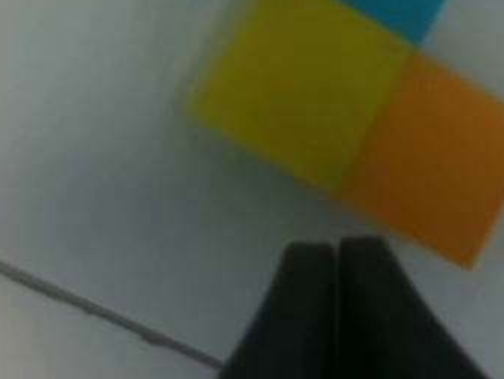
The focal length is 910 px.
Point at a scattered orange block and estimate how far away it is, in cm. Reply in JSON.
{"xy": [445, 152], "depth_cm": 22.2}
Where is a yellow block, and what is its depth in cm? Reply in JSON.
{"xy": [298, 85], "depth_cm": 20.9}
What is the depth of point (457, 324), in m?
0.258
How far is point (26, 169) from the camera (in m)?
0.227
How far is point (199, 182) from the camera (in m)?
0.237
